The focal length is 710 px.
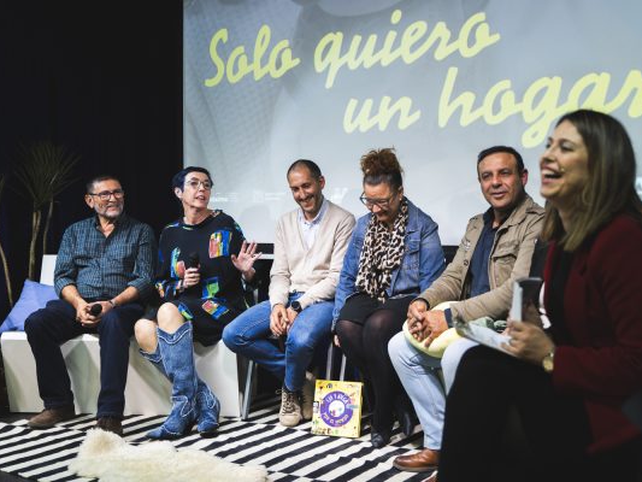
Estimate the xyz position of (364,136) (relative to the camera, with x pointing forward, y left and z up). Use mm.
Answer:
(4213, -258, 620)

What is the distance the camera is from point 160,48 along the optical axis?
513 centimetres

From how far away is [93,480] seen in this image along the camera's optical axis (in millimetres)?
2574

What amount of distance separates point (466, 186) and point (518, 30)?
862 millimetres

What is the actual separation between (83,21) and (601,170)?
4156mm

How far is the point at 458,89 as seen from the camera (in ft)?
12.9

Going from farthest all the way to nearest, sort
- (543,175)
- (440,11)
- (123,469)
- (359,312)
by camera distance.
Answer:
(440,11) > (359,312) > (123,469) > (543,175)

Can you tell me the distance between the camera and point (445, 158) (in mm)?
3966

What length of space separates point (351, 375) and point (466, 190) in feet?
3.99

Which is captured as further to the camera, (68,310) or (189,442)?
(68,310)

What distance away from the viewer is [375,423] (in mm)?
2977

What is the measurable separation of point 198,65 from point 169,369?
2423 mm

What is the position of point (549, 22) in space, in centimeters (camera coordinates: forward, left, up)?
(366, -119, 113)

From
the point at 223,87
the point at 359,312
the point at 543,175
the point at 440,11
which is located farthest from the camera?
the point at 223,87

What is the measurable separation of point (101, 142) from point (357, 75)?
185 centimetres

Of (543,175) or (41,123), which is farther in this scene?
(41,123)

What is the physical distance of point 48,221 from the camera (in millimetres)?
4411

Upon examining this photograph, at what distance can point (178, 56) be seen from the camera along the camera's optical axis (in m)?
5.12

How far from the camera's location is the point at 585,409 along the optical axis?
4.73ft

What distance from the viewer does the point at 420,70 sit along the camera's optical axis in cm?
403

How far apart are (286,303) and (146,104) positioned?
2311mm

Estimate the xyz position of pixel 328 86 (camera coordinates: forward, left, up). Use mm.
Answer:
(4359, -45, 953)
